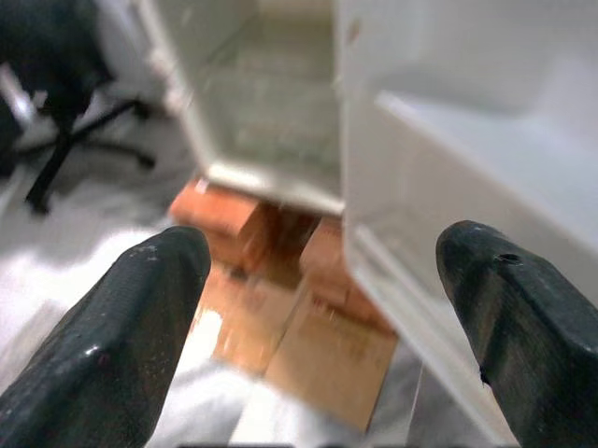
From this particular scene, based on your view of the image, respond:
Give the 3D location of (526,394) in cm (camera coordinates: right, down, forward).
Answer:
(4.0, 3.0, 6.8)

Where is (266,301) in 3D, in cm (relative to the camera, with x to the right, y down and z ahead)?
(-8.2, 19.5, 94.7)

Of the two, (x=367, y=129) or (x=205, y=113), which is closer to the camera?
(x=367, y=129)

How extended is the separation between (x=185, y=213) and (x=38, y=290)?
0.50 metres

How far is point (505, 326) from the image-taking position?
72mm

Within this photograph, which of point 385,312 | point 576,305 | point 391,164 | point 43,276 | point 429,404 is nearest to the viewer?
point 576,305

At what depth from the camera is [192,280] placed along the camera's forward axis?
0.09 metres

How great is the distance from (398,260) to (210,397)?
1.769 ft

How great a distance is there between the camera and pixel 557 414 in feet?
0.20

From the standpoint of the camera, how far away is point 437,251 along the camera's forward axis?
10.5cm

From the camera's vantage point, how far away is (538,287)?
0.217 feet

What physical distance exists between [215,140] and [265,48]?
0.770 feet

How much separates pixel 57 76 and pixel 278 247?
0.70m

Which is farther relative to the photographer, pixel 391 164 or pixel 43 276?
pixel 43 276

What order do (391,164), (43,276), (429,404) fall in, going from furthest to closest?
(43,276) → (429,404) → (391,164)

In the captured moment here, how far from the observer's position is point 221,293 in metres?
0.97

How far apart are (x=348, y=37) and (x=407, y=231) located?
266 mm

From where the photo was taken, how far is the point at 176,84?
28.42 inches

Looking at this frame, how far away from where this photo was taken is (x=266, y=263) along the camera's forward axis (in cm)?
100.3

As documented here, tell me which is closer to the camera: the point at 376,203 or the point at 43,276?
the point at 376,203

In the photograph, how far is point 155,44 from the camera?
2.148 feet

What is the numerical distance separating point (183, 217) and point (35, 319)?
1.576 ft

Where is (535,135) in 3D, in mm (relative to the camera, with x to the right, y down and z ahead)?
(203, -75, 327)
